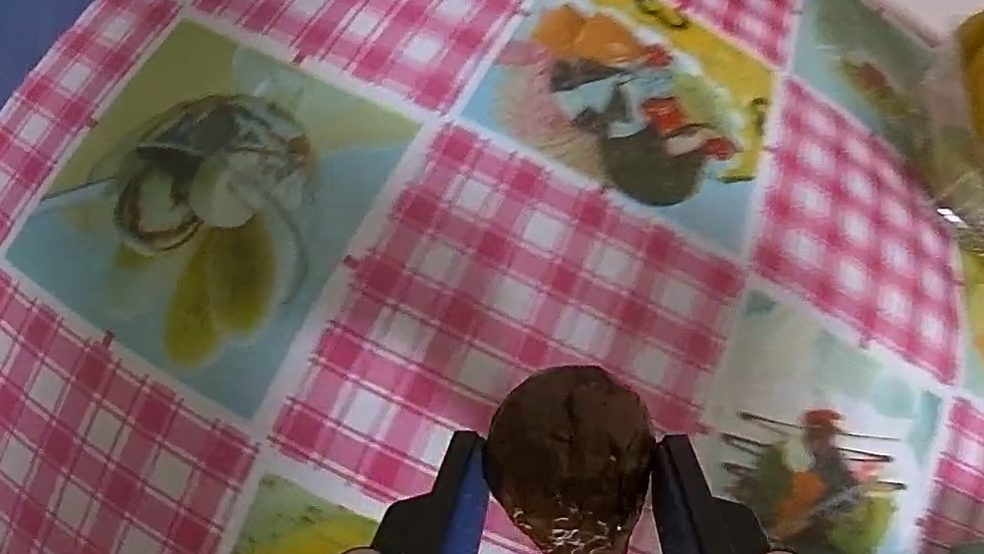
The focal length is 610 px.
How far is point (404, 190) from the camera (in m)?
0.196
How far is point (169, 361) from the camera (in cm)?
15.6
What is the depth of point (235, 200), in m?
0.178
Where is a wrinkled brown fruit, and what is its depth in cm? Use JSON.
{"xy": [572, 438], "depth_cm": 10.9}
